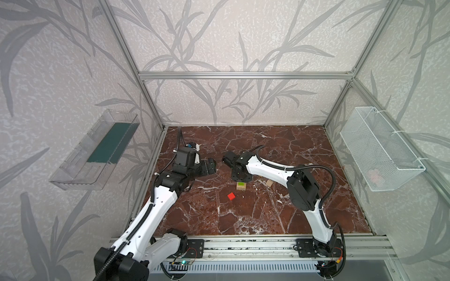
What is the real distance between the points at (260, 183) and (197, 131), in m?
0.57
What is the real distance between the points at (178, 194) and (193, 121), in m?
0.80
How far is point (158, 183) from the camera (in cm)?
52.0
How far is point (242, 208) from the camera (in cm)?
87.1
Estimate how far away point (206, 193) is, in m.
0.92
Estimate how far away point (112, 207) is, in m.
0.80
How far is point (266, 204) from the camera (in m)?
0.88
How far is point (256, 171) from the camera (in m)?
0.63
